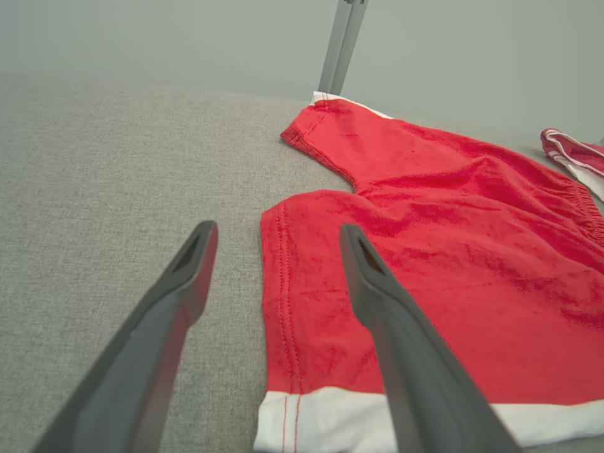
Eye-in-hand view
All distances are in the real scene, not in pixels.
<question>Distance of the point at column 324, row 385 relative to the point at column 236, row 94?</question>
<answer>about 36.0cm</answer>
<question>How far is the point at column 80, row 153 to the point at column 238, row 306?</question>
<answer>about 18.7cm</answer>
<question>How much greater is the camera distance to the point at column 543, row 88 than to the point at column 285, row 396?</question>
<answer>about 72.5cm</answer>
<question>Has the point at column 236, row 94 got more than 90cm of space between it and the camera? Yes or no?</question>
<answer>no</answer>
<question>Can you tell me which is farther away, the point at column 80, row 153 or the point at column 602, row 414?</question>
<answer>the point at column 80, row 153</answer>
<question>How much distance lies between the point at column 543, row 88 and the point at column 285, row 396, point to point?</question>
<answer>about 108.3cm</answer>
<question>depth from camera for the point at column 238, row 306</question>
<answer>about 17.5cm</answer>
<question>Tell me how far into the scene the point at column 324, row 385 sits, measured from the camera.</question>
<answer>about 14.8cm</answer>
